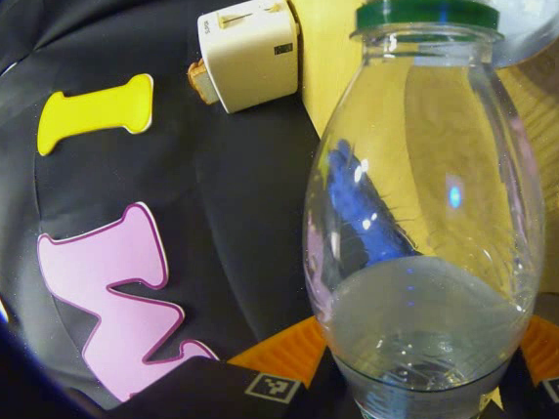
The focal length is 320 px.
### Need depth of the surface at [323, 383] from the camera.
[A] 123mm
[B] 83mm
B

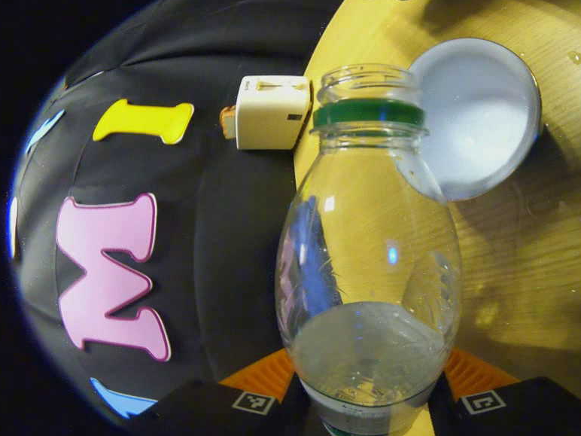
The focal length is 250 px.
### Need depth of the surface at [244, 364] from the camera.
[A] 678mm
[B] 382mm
B

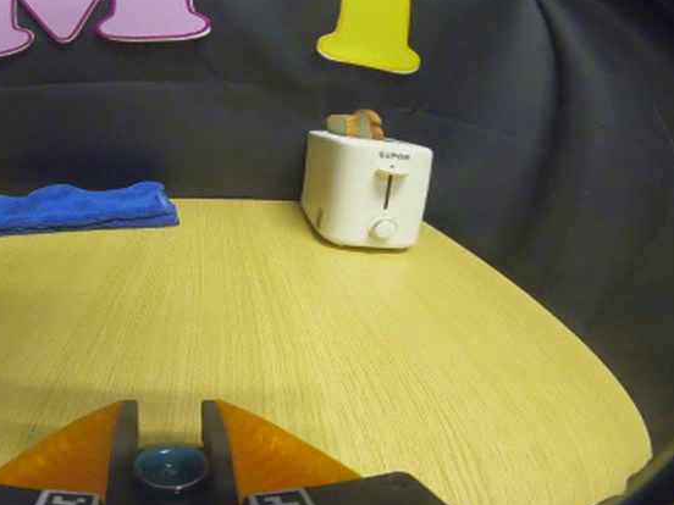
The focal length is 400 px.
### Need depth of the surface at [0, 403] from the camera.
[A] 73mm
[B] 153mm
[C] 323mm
B

